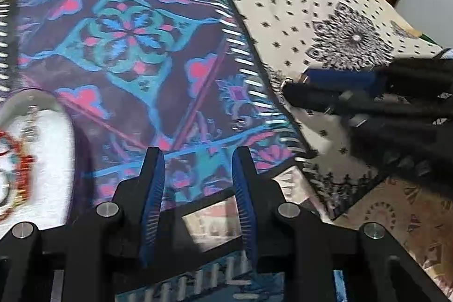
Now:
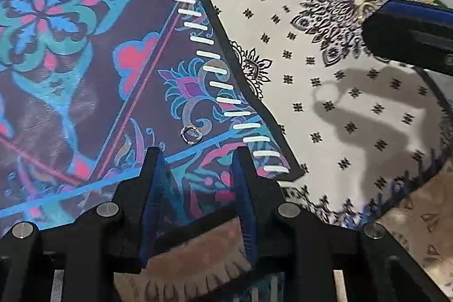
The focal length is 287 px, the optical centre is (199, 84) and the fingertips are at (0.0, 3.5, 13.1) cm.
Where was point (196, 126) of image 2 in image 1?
[241, 120]
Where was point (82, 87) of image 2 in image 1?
[163, 87]
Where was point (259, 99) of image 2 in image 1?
[283, 105]
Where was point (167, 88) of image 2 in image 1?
[222, 92]
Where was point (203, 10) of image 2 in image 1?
[245, 41]
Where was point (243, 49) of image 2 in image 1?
[272, 70]
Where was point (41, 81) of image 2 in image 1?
[131, 80]
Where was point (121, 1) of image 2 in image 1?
[189, 29]
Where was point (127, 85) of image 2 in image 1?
[195, 89]
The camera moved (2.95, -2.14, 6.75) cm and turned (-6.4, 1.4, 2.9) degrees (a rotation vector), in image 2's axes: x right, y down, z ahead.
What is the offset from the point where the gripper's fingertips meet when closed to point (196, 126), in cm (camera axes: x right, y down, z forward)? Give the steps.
Same point in image 1: (241, 120)
Lens distortion: small
Corrected for the turn = (241, 120) rotated by (6.4, -1.4, -2.9) degrees = (235, 86)
Disparity in y = 86 − 126 = -40 px
Pixels from centre = 86 − 84 = 2 px
Depth = (focal length × move down − pixels from centre × move ahead) / disparity = (287 × (-2.14) − 2 × 6.75) / (-40) = (-614.18 − 13.5) / (-40) = -627.68 / (-40) = 15.7 cm
Right of the camera = (x − centre x) × depth / focal length = (196 − 199) × 15.7 / 287 = -0.2 cm
Down from the camera = (y − centre y) × depth / focal length = (126 − 84) × 15.7 / 287 = 2.3 cm
From the fingertips = (right, down, depth) − fingertips = (-0.2, 2.3, 15.7) − (0.0, 3.5, 13.1) = (-0.2, -1.2, 2.6) cm
Is that point where the fingertips would close? no
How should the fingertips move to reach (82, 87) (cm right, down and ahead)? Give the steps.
Same point in image 1: (163, 87)
Lens distortion: too large to triangulate
Depth by eye ≈ 14.2 cm
Right of the camera ≈ -6.2 cm
Down from the camera ≈ 0.2 cm
From the fingertips = (right, down, depth) − fingertips = (-6.2, 0.2, 14.2) − (0.0, 3.5, 13.1) = (-6.2, -3.3, 1.1) cm
Is that point where the fingertips would close? no
